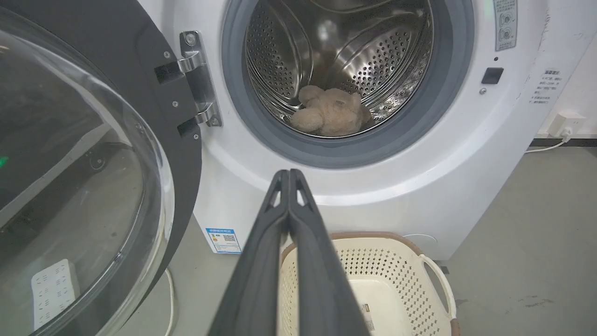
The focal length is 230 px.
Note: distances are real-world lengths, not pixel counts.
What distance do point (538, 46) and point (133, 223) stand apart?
0.546 metres

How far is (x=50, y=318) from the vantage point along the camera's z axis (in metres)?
0.230

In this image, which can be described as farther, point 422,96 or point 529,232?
point 529,232

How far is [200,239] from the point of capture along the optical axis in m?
0.665

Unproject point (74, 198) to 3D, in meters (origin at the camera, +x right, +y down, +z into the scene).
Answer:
(-0.232, 0.039, 0.235)

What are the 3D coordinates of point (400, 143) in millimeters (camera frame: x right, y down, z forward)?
(175, -29, 375)

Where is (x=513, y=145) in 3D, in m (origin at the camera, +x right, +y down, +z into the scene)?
(0.340, -0.025, 0.339)

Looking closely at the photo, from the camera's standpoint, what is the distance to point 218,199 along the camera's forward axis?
1.530ft

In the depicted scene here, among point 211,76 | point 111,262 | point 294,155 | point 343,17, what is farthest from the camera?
point 343,17

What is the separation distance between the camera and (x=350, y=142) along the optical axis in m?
0.440

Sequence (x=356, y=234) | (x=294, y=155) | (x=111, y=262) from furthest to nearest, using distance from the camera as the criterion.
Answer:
(x=356, y=234) → (x=294, y=155) → (x=111, y=262)

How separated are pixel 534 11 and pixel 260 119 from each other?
376mm

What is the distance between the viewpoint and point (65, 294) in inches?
9.56

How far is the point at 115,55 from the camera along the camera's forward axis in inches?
8.48

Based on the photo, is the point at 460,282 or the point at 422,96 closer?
the point at 422,96

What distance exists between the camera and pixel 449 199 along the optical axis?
0.419 metres

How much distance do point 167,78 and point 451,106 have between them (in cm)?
39.5

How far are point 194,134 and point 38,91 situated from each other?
0.562ft

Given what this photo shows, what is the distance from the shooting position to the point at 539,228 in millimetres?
633

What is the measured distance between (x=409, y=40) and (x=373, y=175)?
43.6 centimetres

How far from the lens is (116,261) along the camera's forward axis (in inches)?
10.66

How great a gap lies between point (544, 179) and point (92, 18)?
1250 millimetres

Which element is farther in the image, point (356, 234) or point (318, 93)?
point (318, 93)
